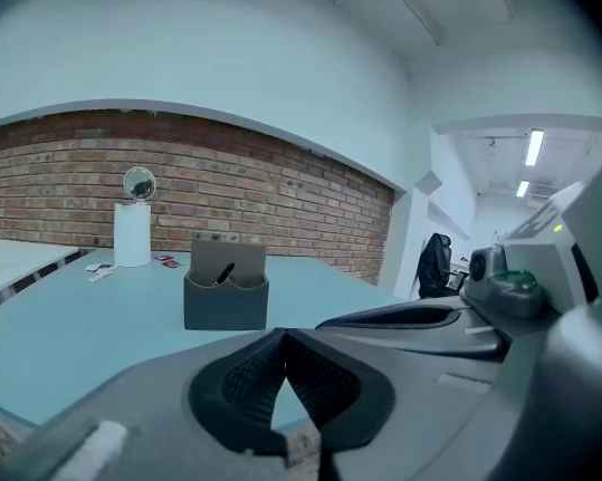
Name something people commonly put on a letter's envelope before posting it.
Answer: A postage stamp
Give me the depth of the spot at x=226, y=292.
Answer: 0.267 m
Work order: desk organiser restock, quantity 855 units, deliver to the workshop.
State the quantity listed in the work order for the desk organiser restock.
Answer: The work order lists a quantity of 855 units.
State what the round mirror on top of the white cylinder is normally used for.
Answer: It is normally used for looking at one's own reflection.
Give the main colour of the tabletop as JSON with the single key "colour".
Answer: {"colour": "light blue"}
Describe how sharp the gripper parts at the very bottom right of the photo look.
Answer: Blurry and out of focus
